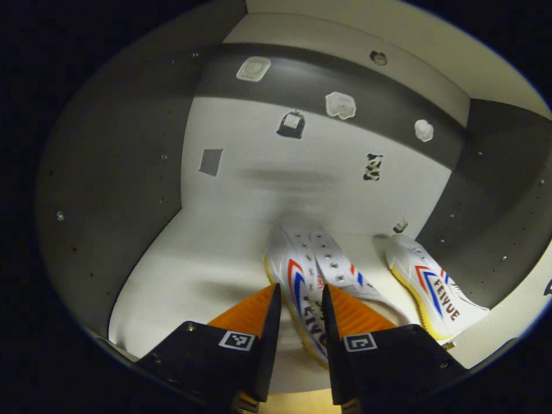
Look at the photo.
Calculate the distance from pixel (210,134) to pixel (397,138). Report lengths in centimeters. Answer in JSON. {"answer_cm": 27.9}
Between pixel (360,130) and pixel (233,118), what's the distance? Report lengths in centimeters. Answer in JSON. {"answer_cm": 17.9}
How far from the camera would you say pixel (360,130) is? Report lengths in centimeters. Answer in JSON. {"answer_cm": 22.3}
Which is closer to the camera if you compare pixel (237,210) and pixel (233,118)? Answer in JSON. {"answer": "pixel (233,118)"}
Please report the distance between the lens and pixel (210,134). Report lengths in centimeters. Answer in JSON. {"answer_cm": 22.7}
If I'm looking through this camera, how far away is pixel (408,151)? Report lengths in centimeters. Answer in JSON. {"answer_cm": 23.4}
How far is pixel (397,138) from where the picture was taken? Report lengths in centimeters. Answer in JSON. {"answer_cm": 22.5}
